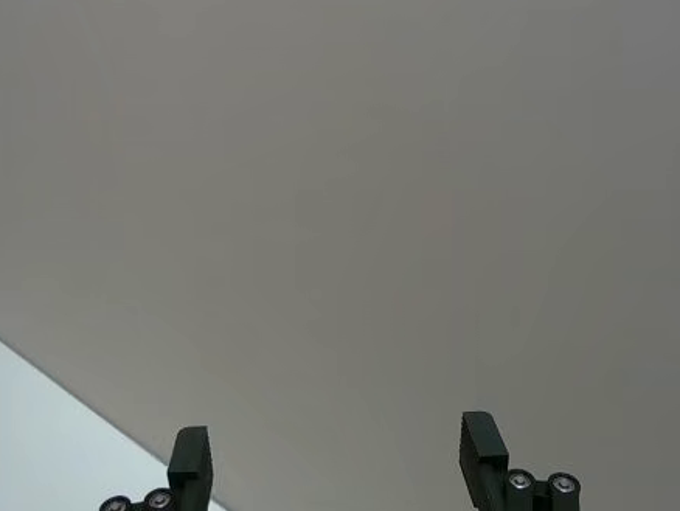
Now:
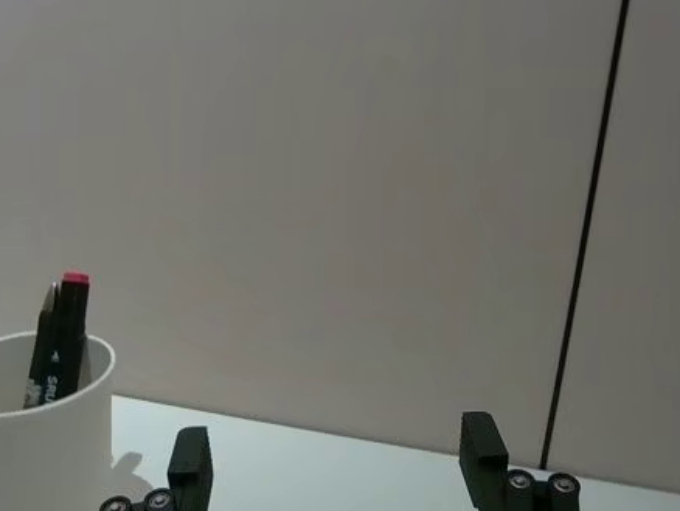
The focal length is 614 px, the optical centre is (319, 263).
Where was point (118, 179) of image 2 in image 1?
[440, 393]
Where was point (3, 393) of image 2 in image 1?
out of view
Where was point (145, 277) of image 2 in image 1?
out of view
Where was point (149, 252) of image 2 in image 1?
[454, 489]
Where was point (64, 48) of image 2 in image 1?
[414, 214]
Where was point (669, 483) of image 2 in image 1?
out of view
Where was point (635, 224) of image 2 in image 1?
out of view
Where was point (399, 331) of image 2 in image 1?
out of view
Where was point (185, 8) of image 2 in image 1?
[636, 224]
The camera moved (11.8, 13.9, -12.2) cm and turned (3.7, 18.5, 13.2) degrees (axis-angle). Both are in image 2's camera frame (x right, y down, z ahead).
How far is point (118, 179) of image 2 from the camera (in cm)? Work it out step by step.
Match in image 1: (440, 393)
Lens distortion: small
With the camera's turn undone = (440, 393) rotated by (-3.7, -18.5, -13.2) degrees = (273, 424)
Shift in y = 424 - 179 = 245 px
Pixels from centre = 424 - 263 = 161 px
Depth = (focal length × move down - pixels from centre × move ahead) / shift = (614 × 13.9 - 161 × (-12.2)) / 245 = (8534.6 - (-1964.2)) / 245 = 10498.8 / 245 = 42.9 cm
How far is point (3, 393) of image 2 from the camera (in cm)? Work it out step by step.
Match in image 1: out of view, so can't triangulate
Depth ≈ 33.7 cm
